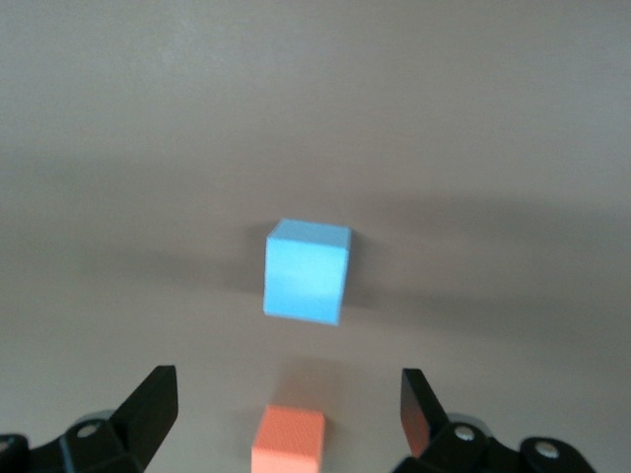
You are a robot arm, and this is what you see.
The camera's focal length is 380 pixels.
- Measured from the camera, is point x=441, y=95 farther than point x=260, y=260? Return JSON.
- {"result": false}
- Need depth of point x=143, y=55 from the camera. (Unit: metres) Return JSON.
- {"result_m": 0.307}
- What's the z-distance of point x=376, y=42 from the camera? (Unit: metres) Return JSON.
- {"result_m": 0.286}
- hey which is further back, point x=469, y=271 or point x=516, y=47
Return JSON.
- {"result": "point x=469, y=271"}
